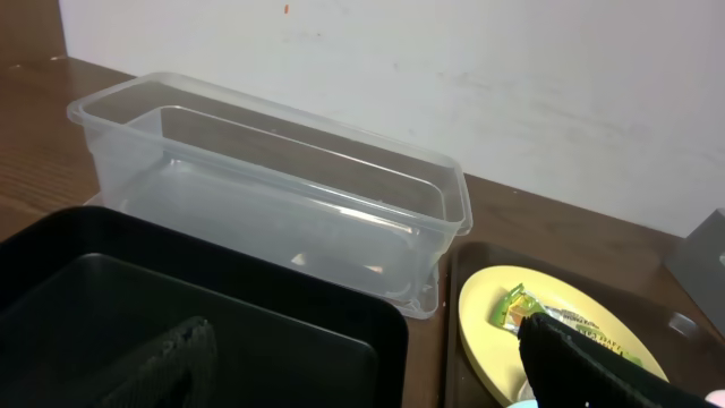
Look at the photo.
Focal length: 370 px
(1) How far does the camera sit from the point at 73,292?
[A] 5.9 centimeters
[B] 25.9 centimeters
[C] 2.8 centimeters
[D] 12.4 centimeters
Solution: [B] 25.9 centimeters
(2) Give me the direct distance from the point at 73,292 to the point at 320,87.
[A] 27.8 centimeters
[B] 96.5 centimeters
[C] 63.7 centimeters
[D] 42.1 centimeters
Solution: [D] 42.1 centimeters
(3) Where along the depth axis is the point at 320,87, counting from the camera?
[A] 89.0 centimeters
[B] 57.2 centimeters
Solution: [B] 57.2 centimeters
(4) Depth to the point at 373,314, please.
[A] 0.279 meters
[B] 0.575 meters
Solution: [A] 0.279 meters
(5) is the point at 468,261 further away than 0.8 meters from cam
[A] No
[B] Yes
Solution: [A] No
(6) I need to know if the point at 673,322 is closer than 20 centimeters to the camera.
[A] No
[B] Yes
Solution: [A] No
